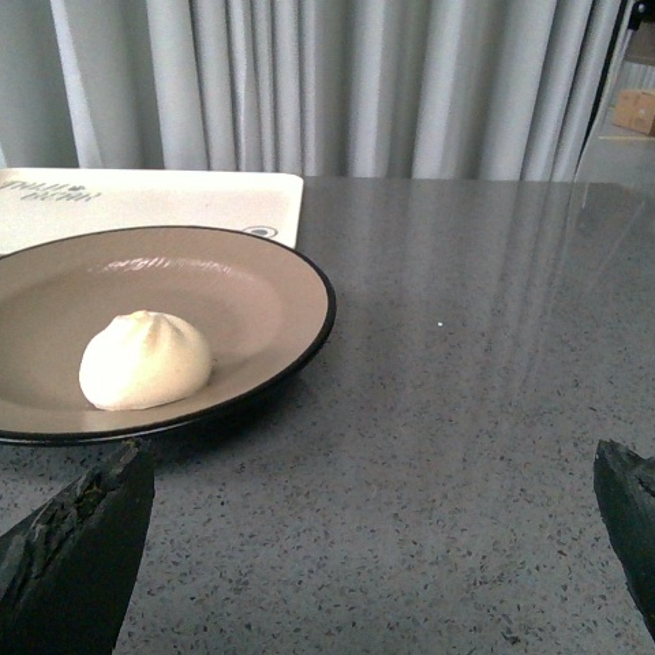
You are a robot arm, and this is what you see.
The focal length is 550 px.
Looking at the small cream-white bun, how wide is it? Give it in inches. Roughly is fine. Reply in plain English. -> It's about 2 inches across.
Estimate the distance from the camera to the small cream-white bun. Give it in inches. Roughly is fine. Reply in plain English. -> Roughly 9 inches.
